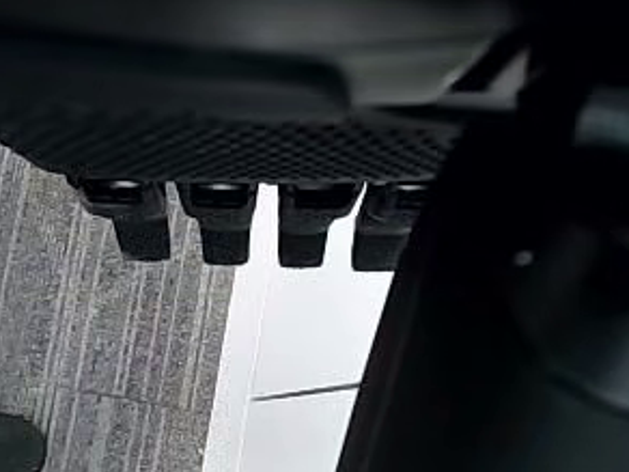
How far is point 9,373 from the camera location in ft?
1.798

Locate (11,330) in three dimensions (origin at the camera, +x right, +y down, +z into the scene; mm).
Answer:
(-273, 83, 559)

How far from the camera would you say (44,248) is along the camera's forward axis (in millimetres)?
592

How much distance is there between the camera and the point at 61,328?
57.9 centimetres

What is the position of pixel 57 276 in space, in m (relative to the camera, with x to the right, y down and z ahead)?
(-0.239, 0.037, 0.590)

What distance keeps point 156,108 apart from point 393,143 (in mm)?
23

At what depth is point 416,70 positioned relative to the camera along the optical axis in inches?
2.06

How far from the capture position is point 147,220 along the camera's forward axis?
0.126 meters

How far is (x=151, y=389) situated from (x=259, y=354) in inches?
4.86

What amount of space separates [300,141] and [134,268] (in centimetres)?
58.4

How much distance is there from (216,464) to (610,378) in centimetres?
58.6

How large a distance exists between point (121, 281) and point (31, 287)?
0.084 metres

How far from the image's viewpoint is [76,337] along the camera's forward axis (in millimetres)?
583

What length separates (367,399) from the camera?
2.04 inches

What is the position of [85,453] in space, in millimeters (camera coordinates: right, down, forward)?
(-211, 199, 557)

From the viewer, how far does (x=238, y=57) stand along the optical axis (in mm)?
51

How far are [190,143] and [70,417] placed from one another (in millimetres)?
560

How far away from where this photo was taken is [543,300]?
0.041 meters
